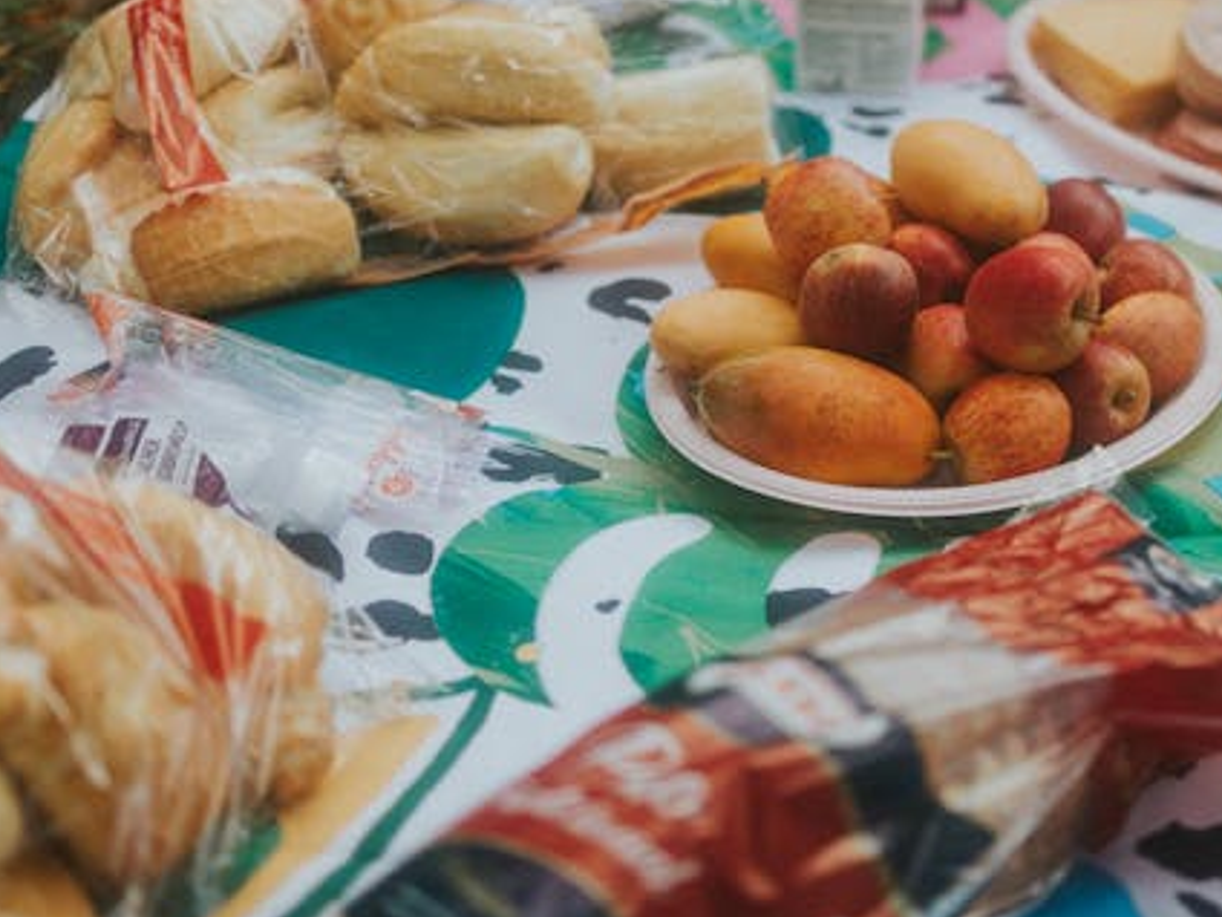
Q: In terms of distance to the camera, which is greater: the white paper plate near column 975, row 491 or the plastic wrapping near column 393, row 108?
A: The plastic wrapping
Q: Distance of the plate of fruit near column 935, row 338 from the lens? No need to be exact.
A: ~89 centimeters
